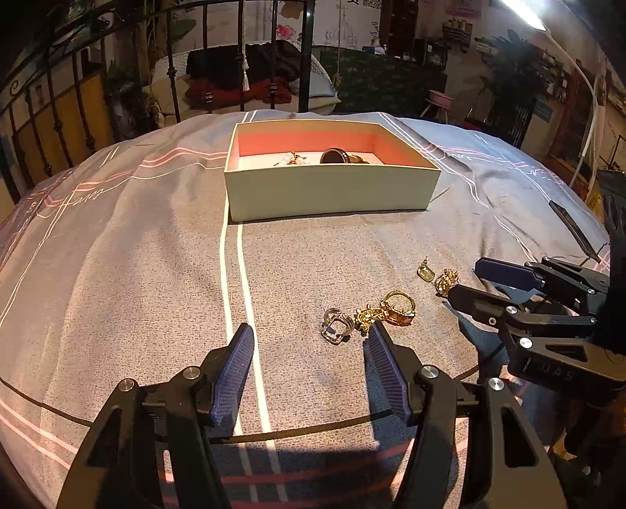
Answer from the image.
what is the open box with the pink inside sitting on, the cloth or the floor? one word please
cloth

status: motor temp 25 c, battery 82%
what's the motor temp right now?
the motor temp is 25 c.

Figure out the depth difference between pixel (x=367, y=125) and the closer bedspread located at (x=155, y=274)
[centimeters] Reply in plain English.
Close to 15 centimetres.

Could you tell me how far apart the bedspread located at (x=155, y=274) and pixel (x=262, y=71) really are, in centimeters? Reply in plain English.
About 152 centimetres apart.

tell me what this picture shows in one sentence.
black gripper fingers reach over a greyish patterned cloth with several pieces of jewelry on it, near an open box with a pink inside that holds a few more items.

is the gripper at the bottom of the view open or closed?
it's open

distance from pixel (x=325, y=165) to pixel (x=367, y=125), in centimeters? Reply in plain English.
Just about 18 centimetres.

